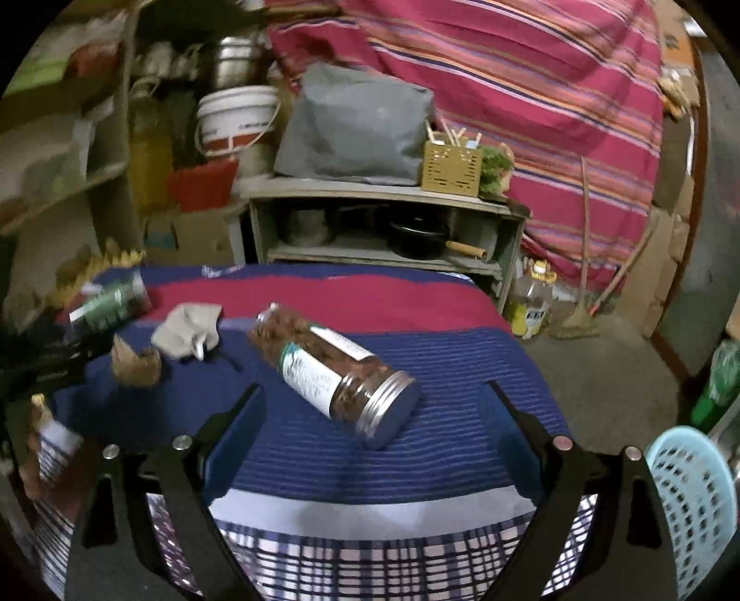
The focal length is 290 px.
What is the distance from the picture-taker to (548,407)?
0.203 metres

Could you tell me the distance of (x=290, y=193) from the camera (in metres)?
0.667

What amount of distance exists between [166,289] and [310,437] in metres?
0.325

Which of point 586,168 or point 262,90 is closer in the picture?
point 262,90

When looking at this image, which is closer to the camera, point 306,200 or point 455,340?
point 455,340

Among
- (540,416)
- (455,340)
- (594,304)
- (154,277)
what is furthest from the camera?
(594,304)

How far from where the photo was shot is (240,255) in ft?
2.206

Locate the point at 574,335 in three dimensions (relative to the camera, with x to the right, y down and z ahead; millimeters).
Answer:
(916, 143, 1046)

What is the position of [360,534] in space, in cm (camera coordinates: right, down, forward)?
(-0.7, 13.9, 13.0)

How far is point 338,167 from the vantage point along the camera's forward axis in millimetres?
732

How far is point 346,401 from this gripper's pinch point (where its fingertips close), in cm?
5.1

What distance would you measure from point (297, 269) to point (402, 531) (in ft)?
1.096

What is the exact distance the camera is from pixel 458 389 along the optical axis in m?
0.224

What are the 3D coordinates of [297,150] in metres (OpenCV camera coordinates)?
(-0.232, -0.483, 0.782)

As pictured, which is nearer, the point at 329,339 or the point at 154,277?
the point at 329,339

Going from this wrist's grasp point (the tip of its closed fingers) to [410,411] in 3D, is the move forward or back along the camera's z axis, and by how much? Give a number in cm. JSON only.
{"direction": "forward", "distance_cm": 6.5}

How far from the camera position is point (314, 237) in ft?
2.719

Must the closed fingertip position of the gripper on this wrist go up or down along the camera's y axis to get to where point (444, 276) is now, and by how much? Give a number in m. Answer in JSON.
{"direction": "up", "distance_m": 0.074}

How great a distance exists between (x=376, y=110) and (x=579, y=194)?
96.3cm

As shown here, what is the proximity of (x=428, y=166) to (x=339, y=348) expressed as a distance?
615 mm

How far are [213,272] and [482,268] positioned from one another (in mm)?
670

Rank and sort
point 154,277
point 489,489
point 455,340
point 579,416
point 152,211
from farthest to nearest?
point 579,416 > point 152,211 > point 154,277 > point 455,340 > point 489,489

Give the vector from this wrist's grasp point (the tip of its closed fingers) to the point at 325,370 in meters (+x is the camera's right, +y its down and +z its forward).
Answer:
(-0.031, 0.008, 0.055)

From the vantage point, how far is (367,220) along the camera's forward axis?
95.0 centimetres

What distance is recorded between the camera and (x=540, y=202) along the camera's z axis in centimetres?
98.5

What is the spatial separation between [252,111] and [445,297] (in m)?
0.844

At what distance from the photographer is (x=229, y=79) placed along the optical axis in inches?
24.36
